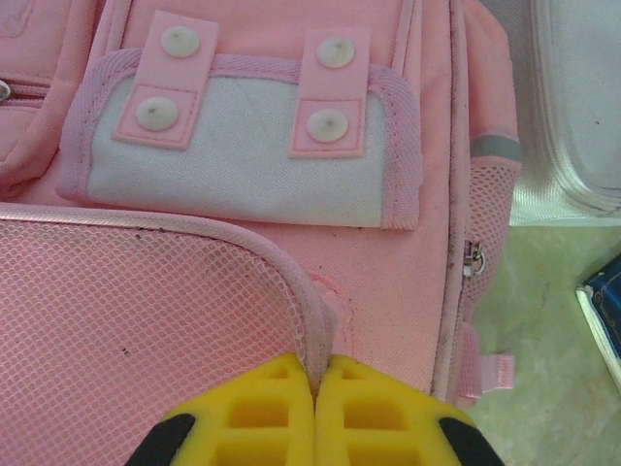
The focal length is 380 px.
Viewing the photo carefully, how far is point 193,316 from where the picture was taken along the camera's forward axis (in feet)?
0.36

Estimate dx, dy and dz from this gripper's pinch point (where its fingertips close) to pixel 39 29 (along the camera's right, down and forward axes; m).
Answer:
(-0.112, -0.113, 0.059)

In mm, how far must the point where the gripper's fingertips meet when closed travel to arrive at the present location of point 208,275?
36

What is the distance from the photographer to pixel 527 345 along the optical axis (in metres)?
0.30

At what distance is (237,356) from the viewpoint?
0.11 m

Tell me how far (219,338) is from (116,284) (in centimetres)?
3.4

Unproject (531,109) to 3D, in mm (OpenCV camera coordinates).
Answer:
(126, -70, 216)

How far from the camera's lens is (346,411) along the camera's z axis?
6.8 centimetres

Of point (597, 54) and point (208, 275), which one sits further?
point (597, 54)

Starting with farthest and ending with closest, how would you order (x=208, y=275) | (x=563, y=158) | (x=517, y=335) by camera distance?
1. (x=517, y=335)
2. (x=563, y=158)
3. (x=208, y=275)

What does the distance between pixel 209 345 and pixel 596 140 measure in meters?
0.23

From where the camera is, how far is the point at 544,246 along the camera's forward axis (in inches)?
12.42

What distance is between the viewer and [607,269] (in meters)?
0.33

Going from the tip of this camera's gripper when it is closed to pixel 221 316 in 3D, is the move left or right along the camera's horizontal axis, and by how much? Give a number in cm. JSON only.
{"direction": "left", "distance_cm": 2.6}

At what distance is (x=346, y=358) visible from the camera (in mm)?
88

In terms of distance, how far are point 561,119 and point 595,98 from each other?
26 mm

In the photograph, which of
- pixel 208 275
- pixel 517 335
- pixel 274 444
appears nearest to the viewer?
pixel 274 444

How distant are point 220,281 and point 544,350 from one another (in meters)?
0.31

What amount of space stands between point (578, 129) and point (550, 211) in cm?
5.9

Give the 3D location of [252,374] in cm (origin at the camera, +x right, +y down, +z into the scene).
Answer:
(-1.2, 2.9, 7.9)

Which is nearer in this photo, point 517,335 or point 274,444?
point 274,444

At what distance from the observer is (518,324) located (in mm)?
301

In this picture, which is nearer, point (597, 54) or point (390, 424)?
point (390, 424)

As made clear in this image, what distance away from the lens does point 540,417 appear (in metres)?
0.30

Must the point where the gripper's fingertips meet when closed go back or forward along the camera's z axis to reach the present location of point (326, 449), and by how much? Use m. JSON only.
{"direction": "back", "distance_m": 0.040}

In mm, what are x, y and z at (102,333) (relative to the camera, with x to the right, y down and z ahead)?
(-61, 29, 110)
